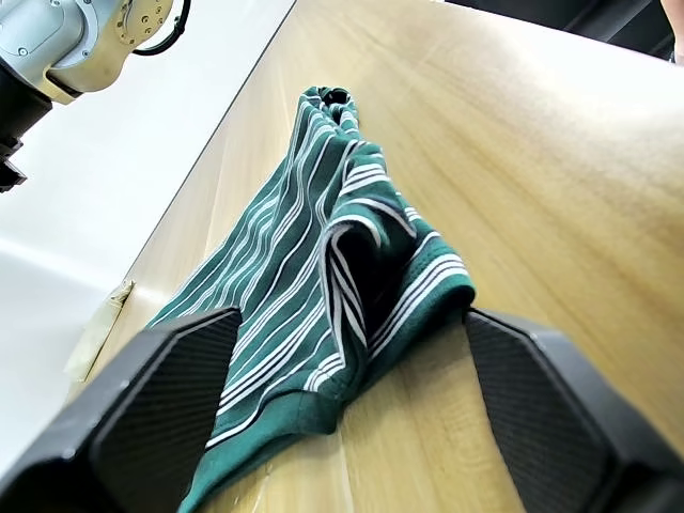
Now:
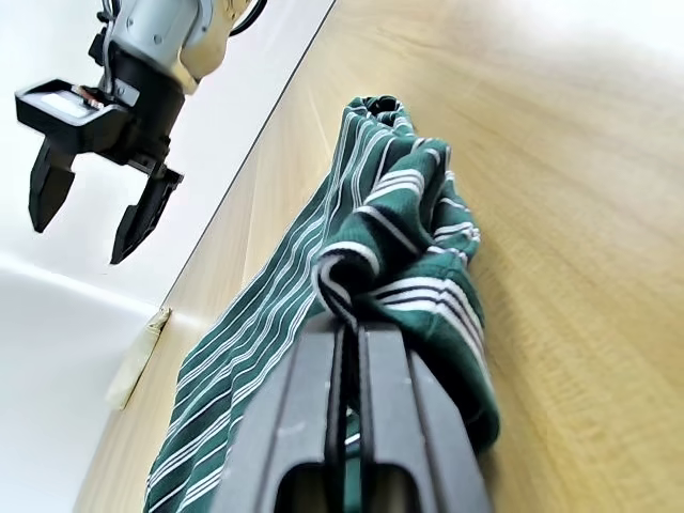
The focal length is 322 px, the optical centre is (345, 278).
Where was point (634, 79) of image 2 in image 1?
[517, 100]
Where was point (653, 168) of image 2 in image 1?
[513, 175]
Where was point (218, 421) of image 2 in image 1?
hidden
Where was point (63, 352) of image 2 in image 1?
[19, 325]
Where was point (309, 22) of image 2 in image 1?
out of view
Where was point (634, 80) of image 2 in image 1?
[517, 101]
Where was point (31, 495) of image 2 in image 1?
out of view
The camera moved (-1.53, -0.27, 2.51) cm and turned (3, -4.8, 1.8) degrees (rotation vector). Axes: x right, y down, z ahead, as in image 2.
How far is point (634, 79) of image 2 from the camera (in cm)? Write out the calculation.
Same point in image 1: (517, 100)
Lens distortion: small
Corrected for the turn = (517, 100) rotated by (-3, 4.8, -1.8) degrees = (542, 108)
Parallax in x = 542 - 634 = -92 px
Pixels from centre = 542 - 345 = 197 px
Depth = (focal length × move right - pixels from centre × move ahead) / parallax = (322 × (-1.53) - 197 × 2.51) / (-92) = (-492.66 - 494.47) / (-92) = -987.13 / (-92) = 10.7 cm
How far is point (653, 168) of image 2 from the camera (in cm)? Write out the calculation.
Same point in image 1: (513, 175)
Lens distortion: small
Corrected for the turn = (513, 175) rotated by (-3, 4.8, -1.8) degrees = (543, 183)
Parallax in x = 543 - 653 = -110 px
Pixels from centre = 543 - 345 = 198 px
Depth = (focal length × move right - pixels from centre × move ahead) / parallax = (322 × (-1.53) - 198 × 2.51) / (-110) = (-492.66 - 496.98) / (-110) = -989.64 / (-110) = 9.0 cm
